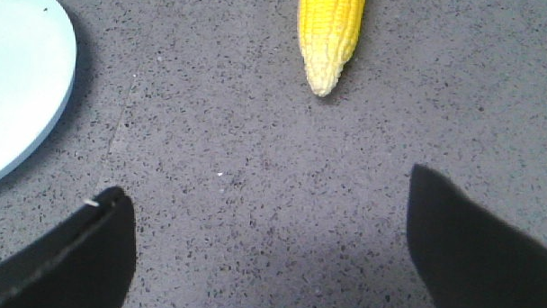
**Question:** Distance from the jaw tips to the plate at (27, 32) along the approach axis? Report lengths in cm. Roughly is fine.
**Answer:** 22 cm

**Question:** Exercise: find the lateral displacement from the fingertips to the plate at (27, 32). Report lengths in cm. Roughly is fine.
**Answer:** Left: 18 cm

